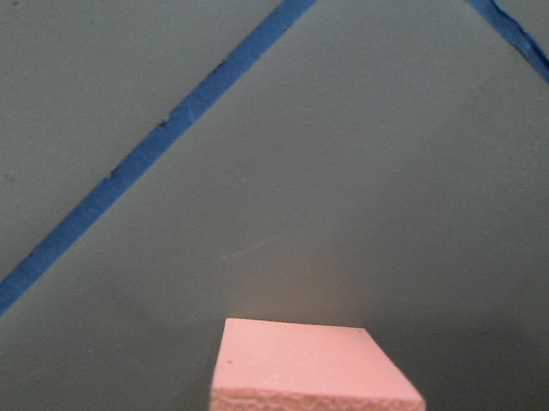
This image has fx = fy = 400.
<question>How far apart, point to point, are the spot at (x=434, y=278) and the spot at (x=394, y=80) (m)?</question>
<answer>0.087 m</answer>
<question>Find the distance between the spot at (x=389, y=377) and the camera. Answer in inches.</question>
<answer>4.8 in</answer>
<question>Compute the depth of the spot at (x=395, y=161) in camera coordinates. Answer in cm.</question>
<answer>17.1 cm</answer>
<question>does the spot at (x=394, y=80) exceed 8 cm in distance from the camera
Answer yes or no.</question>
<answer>yes</answer>
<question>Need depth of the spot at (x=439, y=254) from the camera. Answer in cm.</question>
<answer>17.3 cm</answer>
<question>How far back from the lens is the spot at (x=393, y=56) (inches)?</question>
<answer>6.7 in</answer>
